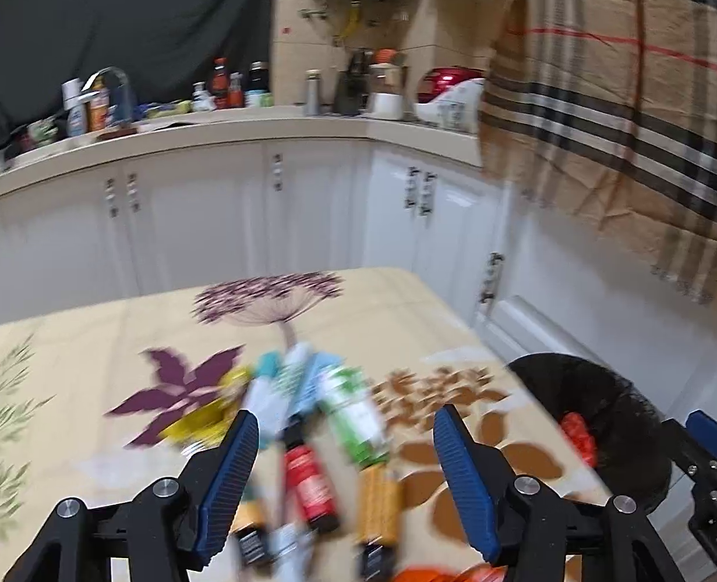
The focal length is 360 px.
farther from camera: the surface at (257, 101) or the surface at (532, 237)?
the surface at (257, 101)
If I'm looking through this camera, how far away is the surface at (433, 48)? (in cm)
117.9 cm
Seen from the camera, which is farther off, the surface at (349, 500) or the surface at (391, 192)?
the surface at (391, 192)
